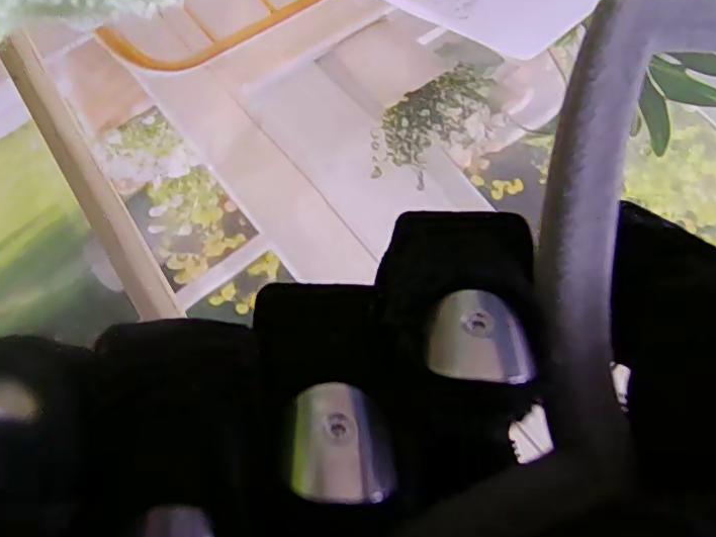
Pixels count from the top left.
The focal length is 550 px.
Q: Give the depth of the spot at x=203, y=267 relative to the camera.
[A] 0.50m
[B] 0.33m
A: B
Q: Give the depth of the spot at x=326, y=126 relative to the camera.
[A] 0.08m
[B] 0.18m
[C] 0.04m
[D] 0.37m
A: D
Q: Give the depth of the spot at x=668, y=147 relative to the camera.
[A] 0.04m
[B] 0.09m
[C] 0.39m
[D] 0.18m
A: C
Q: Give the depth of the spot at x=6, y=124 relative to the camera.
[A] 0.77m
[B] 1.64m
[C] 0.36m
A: C
